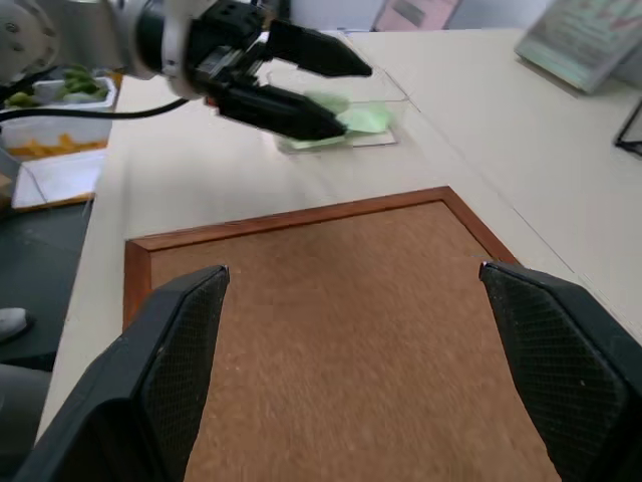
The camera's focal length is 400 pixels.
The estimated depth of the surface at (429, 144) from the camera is 46.3 centimeters.
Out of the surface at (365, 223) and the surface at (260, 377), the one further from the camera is the surface at (365, 223).
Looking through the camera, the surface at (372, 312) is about 26.7 centimeters away.
